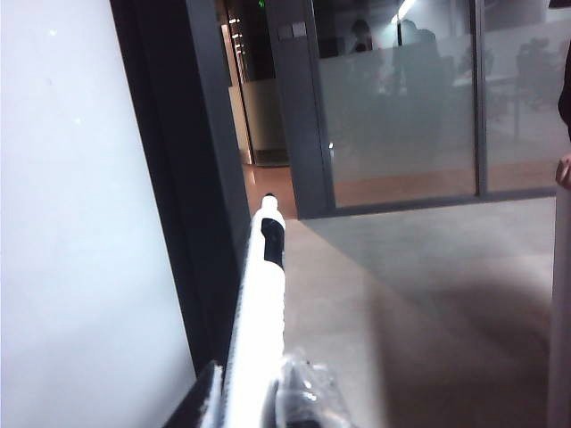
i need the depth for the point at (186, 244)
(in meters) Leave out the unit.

0.19

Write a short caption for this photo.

White pole-like object before glass office walls

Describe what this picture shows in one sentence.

A long white object with a black band and dark tip points toward a glass-walled office area, with a plain white surface on the left and a pale floor beyond.

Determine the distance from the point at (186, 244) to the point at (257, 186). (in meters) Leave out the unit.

3.09

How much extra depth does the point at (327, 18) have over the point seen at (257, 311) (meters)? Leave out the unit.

2.44

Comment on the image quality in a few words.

Soft, slightly blurry and unevenly lit.

